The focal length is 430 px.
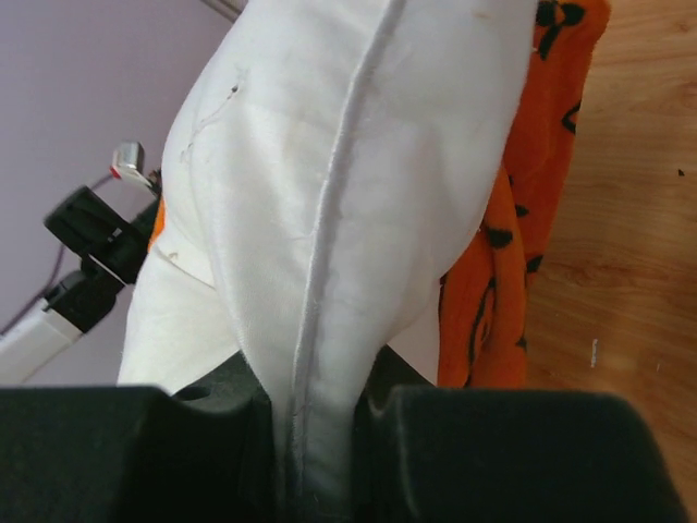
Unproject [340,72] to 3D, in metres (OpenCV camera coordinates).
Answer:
(-0.001, -0.043, 0.097)

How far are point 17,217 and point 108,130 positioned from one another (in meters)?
0.215

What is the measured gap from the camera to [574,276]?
417 millimetres

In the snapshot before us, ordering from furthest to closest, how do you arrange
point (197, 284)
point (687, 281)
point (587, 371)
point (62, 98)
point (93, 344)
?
1. point (93, 344)
2. point (62, 98)
3. point (587, 371)
4. point (687, 281)
5. point (197, 284)

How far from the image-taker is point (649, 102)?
1.325 feet

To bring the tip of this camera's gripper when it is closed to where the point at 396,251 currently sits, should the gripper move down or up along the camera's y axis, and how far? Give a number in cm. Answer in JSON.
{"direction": "up", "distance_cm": 2.1}

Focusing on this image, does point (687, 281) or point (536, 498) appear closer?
point (536, 498)

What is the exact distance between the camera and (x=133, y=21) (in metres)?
0.757

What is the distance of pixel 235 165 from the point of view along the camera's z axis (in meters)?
0.101

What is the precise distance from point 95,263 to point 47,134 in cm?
34.9

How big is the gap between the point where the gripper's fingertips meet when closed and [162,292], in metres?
0.061

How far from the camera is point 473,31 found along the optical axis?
0.101 meters

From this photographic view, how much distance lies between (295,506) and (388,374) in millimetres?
32

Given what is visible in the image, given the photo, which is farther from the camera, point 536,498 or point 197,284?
point 197,284

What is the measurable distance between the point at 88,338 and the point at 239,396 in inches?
36.23

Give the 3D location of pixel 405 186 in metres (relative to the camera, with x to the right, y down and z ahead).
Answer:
(0.014, -0.016, 0.095)

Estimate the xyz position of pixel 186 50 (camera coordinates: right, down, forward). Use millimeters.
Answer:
(-311, -407, 822)

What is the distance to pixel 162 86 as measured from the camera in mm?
812

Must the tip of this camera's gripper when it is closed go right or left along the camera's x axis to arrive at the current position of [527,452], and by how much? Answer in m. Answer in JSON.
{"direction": "right", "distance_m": 0.020}

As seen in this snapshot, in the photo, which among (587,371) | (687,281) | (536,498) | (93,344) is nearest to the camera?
(536,498)

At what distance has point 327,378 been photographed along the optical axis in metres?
0.084

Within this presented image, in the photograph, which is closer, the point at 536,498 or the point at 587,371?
the point at 536,498

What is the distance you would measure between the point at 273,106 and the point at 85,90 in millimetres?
817

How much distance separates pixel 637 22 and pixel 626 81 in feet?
0.211

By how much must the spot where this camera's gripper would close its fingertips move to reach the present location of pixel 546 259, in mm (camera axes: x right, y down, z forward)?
(216, -18, 290)

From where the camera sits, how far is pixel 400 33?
0.319 ft

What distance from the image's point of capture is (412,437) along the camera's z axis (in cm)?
3.2
